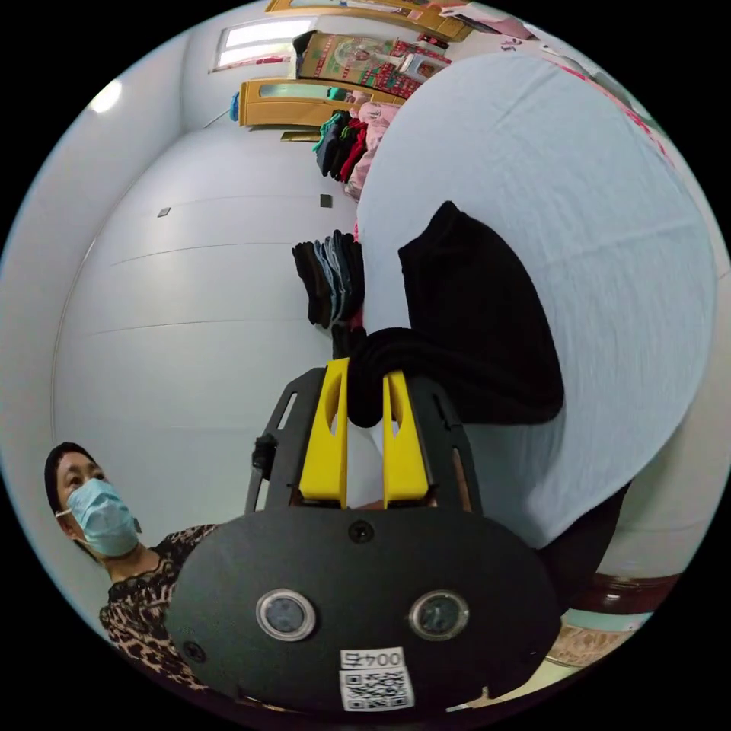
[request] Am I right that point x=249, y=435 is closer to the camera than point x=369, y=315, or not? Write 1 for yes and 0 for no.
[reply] 0
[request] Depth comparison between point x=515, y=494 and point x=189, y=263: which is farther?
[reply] Point x=189, y=263
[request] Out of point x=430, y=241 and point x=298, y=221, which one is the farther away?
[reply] Point x=298, y=221
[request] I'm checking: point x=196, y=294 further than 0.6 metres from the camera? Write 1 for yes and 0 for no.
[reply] 1
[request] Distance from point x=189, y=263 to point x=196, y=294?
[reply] 0.227 metres
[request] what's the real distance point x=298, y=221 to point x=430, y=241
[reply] 1.173 metres
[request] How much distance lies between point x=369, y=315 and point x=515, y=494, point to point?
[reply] 0.650 metres
